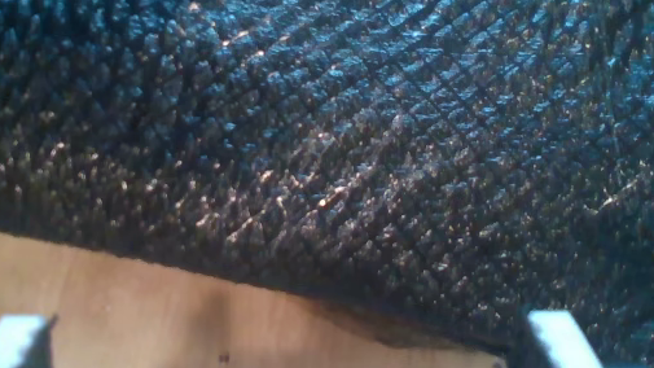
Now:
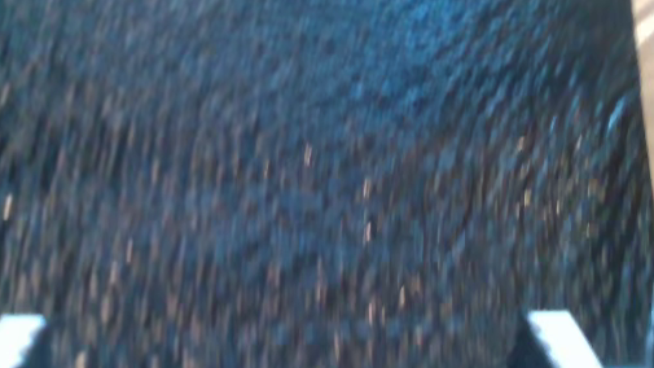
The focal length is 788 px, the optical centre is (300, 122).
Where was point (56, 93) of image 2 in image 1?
out of view
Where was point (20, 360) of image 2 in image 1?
on the gripper
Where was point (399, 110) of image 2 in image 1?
out of view
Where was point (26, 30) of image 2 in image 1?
out of view
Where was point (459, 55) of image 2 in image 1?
out of view
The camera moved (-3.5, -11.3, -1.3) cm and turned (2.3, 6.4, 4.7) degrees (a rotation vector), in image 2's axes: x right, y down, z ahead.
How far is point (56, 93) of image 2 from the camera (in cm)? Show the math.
In image 1: out of view, so can't triangulate
Estimated depth ≈ 31.8 cm
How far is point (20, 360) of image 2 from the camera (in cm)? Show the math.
In image 1: it moves with the camera, so can't triangulate
Estimated depth ≈ 11.4 cm
